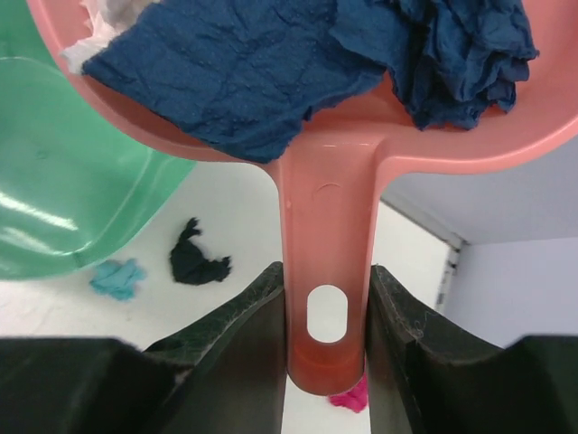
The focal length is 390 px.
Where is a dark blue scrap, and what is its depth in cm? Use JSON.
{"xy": [234, 67], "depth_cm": 9.1}
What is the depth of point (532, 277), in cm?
57.1
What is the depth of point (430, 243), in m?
0.648
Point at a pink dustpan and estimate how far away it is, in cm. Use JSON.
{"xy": [359, 146], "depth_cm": 10.6}
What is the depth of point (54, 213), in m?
0.381
